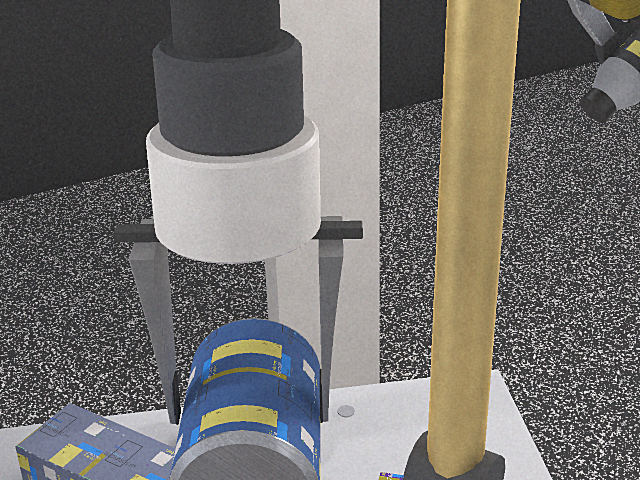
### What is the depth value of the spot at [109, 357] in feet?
8.3 ft.

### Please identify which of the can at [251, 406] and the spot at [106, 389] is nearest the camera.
The can at [251, 406].

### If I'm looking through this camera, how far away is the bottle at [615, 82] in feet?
3.0 ft.

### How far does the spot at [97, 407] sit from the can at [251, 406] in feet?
6.3 ft.

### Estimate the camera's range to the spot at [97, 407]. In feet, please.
7.8 ft.

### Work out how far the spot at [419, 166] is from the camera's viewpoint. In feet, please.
11.0 ft.

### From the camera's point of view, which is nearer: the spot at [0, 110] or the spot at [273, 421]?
The spot at [273, 421].

